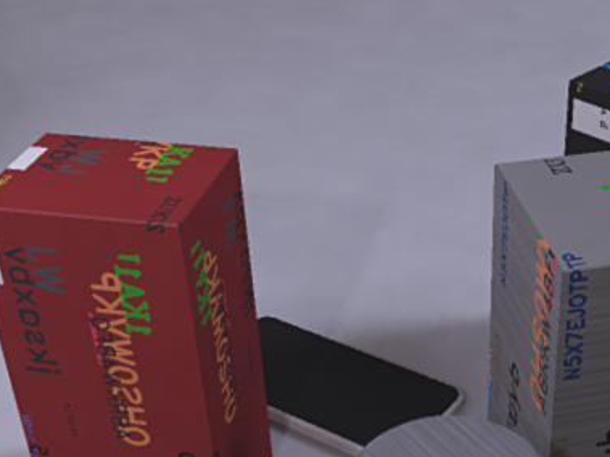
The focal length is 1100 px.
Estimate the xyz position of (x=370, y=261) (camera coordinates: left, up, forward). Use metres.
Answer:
(-0.042, -0.021, 0.711)

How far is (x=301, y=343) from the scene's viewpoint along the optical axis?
625 millimetres

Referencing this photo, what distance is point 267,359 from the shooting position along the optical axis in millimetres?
615

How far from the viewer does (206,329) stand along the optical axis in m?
0.453

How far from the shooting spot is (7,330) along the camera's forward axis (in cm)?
46.8

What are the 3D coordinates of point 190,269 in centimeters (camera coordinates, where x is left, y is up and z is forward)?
(4.3, -1.6, 43.2)

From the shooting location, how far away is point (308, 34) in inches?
42.27

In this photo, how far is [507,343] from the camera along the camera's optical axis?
1.556ft

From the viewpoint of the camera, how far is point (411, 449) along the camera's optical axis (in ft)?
1.286

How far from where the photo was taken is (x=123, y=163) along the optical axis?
0.464 metres

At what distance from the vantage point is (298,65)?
1008 mm
